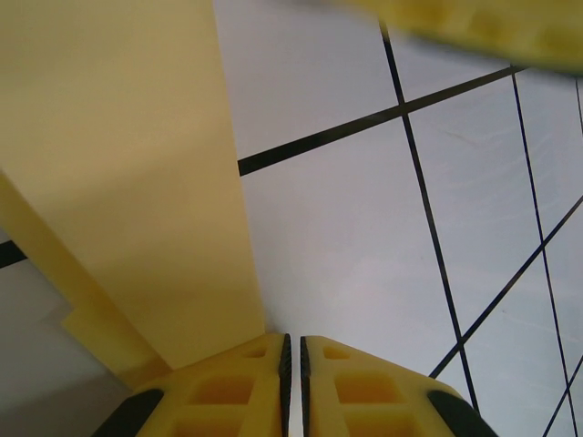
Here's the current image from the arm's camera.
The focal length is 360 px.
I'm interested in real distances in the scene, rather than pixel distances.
The direct distance between the spot at pixel <117, 137> and the spot at pixel <446, 159> works out to 12.5 centimetres.
The distance between the lens and the spot at pixel <393, 170> is 12.6 centimetres.
Depth-wise, of the spot at pixel <290, 130> and the spot at pixel <410, 402>, the nearer is the spot at pixel <410, 402>.
The z-distance from the camera to the spot at pixel <291, 102> is 10.0 centimetres.
The distance between the lens and the spot at pixel <446, 159> is 14.7 centimetres.
Measured point to point, the spot at pixel <410, 402> and the spot at pixel <393, 170> are 8.3 centimetres apart.
The distance from the camera to the spot at pixel <265, 188> comes out to 9.5 centimetres.
